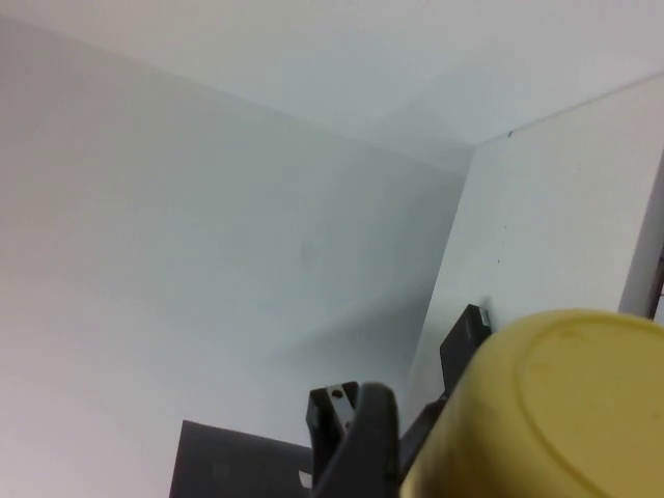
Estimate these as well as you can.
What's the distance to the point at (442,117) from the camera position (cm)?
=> The point at (442,117) sits about 108.3 cm away.
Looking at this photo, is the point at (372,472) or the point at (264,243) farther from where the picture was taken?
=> The more distant is the point at (264,243).
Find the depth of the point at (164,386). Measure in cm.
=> 114.9 cm from the camera.
